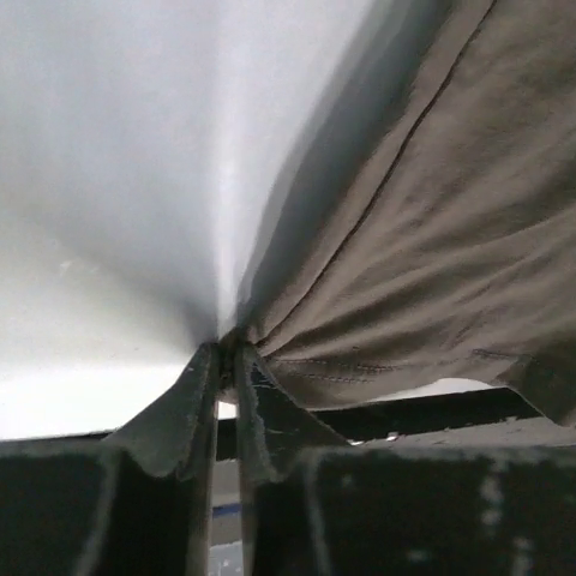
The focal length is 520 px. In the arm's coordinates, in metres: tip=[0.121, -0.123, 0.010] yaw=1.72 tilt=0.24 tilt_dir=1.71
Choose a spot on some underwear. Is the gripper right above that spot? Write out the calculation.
Underwear: at (535, 216)
Going straight down, the gripper lands at: (224, 349)
Offset right in the picture: about 0.084 m
Offset up in the picture: about 0.035 m
Picture right, in the arm's axes = (cos(yaw), sin(yaw)) = (cos(1.72), sin(1.72)) = (-0.149, 0.989)
Picture up, in the arm's axes = (-sin(yaw), cos(yaw)) = (-0.989, -0.149)
Move = offset right * picture right + offset up * picture up = 0.084 * (-0.149, 0.989) + 0.035 * (-0.989, -0.149) = (-0.047, 0.078) m
Goal = tip + move = (0.121, -0.123) + (-0.047, 0.078) = (0.074, -0.045) m
Distance to move = sqrt((-0.047)^2 + 0.078^2) = 0.091 m
Lined up (within 0.02 m)? 0.091 >= 0.02, so no
